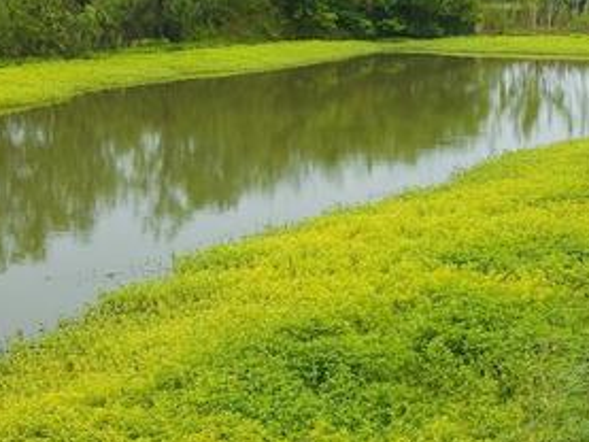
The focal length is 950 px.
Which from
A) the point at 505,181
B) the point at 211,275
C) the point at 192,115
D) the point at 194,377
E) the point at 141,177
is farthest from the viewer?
the point at 192,115

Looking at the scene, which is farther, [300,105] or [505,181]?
[300,105]

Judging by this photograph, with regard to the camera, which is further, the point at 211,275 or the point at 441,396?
the point at 211,275

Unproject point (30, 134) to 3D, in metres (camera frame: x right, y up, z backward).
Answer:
(-5.01, 1.66, -18.79)

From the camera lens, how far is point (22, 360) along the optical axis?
7645 mm

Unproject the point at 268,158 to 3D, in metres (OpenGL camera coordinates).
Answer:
(-0.43, 1.11, -16.78)

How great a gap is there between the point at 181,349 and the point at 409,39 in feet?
133

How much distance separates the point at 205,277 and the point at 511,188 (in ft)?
16.4

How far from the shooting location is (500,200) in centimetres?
1149

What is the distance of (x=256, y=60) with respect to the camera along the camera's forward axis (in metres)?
32.4

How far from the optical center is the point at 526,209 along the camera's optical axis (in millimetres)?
10812

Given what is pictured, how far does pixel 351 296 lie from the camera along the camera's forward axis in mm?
7858

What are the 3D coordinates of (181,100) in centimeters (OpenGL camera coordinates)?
(-272, 294, -2352)

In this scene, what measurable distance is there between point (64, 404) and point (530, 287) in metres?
3.80

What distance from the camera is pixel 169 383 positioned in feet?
21.8

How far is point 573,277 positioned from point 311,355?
2.65 metres

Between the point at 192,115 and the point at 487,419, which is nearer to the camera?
the point at 487,419

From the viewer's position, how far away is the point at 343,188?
14501 millimetres

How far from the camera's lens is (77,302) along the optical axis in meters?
9.42

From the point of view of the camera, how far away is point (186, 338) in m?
7.39

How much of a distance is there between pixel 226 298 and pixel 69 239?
3.98 metres

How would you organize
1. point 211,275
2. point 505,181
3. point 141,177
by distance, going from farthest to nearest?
point 141,177
point 505,181
point 211,275

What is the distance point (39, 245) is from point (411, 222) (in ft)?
14.4
